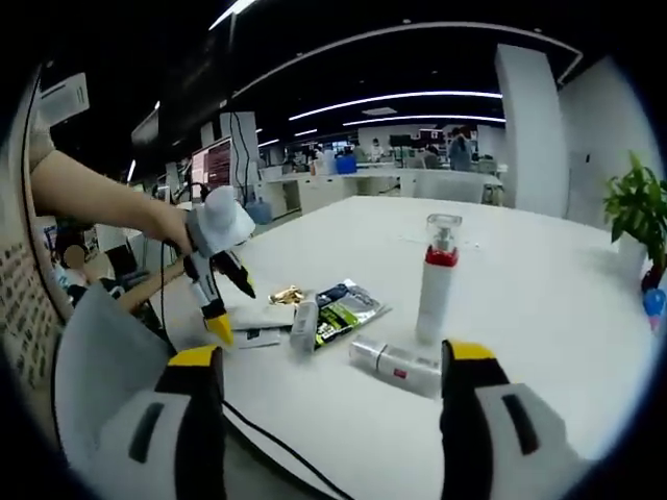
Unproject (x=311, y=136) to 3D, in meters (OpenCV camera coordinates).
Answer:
(-0.539, -3.042, 5.346)

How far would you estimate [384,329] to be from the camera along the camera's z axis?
11.67 inches

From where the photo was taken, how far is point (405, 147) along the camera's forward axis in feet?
14.567

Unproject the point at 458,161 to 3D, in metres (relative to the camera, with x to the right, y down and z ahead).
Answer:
(2.330, -1.611, 3.304)

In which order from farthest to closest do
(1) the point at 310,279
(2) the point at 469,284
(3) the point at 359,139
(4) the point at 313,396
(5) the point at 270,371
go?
(3) the point at 359,139 → (1) the point at 310,279 → (2) the point at 469,284 → (5) the point at 270,371 → (4) the point at 313,396

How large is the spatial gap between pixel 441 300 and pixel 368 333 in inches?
4.64

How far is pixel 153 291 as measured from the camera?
454 mm

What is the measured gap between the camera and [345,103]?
4.383 meters

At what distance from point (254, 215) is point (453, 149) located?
12.705ft

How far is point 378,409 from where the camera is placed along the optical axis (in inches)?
7.15

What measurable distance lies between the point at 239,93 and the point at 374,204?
4109 mm

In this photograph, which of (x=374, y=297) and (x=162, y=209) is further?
(x=374, y=297)

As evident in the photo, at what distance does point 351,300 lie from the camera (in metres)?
0.364

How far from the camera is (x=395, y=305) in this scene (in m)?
0.343

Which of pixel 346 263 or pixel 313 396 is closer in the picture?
pixel 313 396

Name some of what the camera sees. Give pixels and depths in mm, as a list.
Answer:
- pouch (349, 308): 342 mm
- white tube (255, 313): 331 mm

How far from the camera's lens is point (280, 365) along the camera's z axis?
0.255m

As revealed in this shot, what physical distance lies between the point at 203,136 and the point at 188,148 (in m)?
0.473
